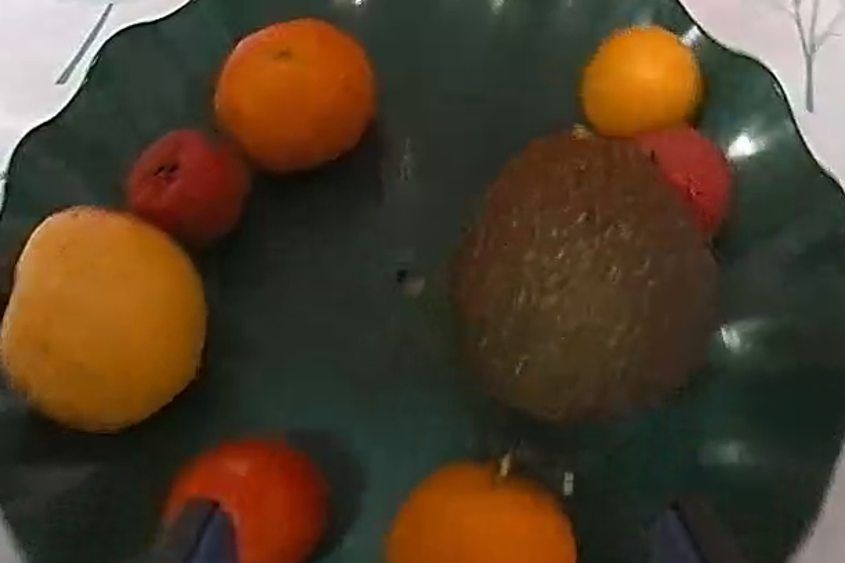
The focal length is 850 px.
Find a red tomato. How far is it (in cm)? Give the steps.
Position in the image: (260, 480)
Endpoints: (198, 456), (312, 551)
Size in the image = sqrt((312 - 198)^2 + (551 - 456)^2) = 148 px
Actual size ≈ 3.3 cm
Depth = focal length * actual size / size in the image = 850 * 3.3 / 148 = 19.0 cm
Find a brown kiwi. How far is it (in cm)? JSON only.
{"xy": [582, 287], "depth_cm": 16.7}
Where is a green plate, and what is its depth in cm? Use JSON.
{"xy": [329, 349], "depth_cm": 22.1}
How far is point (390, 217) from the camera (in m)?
0.24
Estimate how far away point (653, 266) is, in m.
0.17
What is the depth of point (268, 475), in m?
0.18
